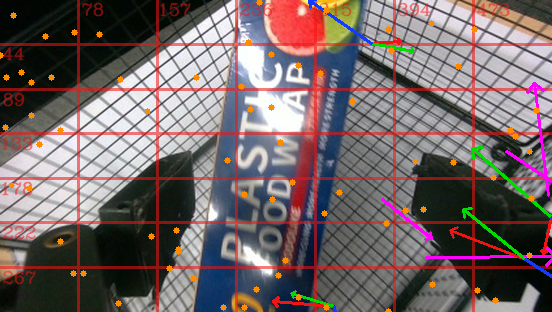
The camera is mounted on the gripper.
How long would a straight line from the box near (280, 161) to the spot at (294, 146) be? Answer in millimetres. Around 9 mm
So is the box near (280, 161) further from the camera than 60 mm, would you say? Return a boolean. True
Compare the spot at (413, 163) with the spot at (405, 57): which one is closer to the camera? The spot at (413, 163)
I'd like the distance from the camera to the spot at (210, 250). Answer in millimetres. Around 121 mm
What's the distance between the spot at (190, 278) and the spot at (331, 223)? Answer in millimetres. Around 119 mm
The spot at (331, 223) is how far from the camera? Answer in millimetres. Around 222 mm
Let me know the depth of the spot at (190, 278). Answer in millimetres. Around 222 mm
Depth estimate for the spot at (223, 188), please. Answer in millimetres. Around 119 mm
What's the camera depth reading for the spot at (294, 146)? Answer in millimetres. Around 114 mm
